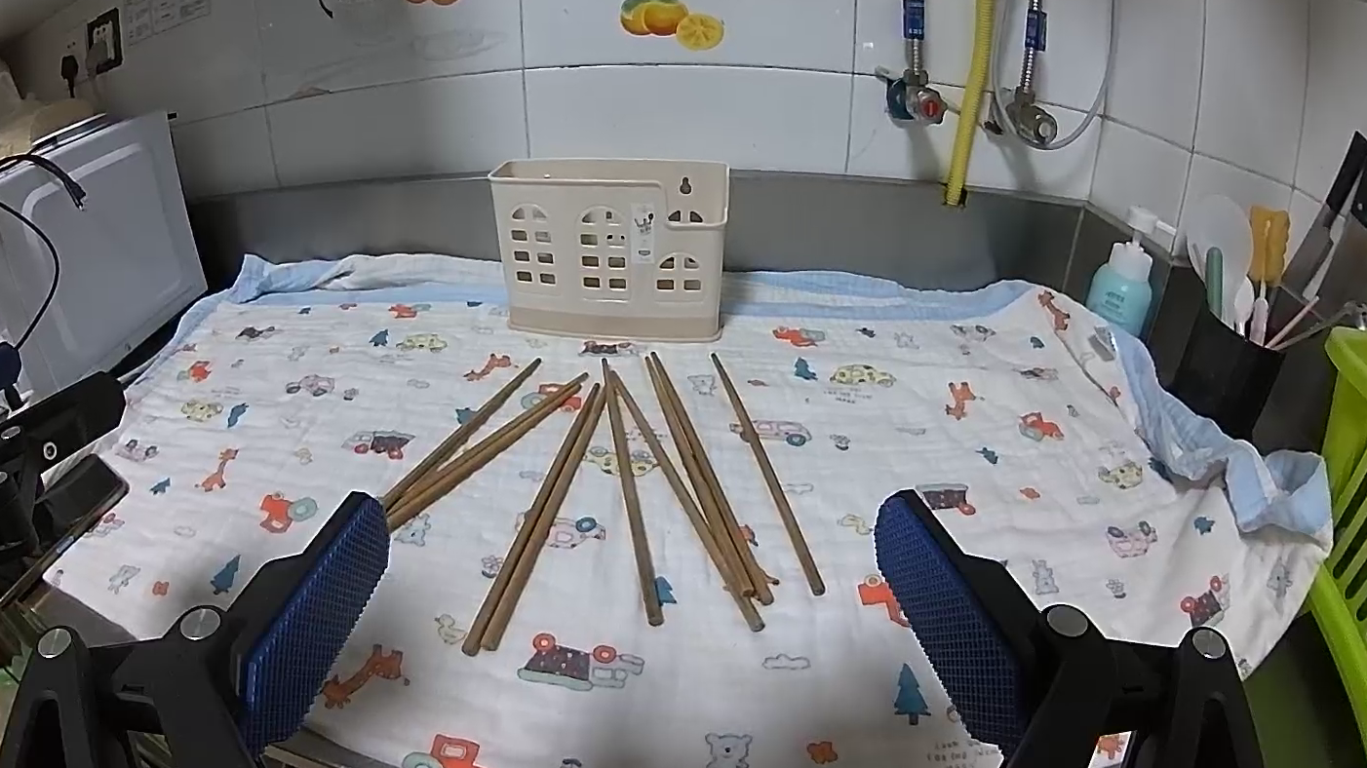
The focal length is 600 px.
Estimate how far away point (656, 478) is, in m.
0.372
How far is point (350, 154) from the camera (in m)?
0.618
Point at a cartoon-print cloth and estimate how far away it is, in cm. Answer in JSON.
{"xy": [278, 406], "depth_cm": 43.5}
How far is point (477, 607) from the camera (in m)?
0.285
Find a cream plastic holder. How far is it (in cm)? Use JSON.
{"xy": [614, 249], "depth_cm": 48.4}
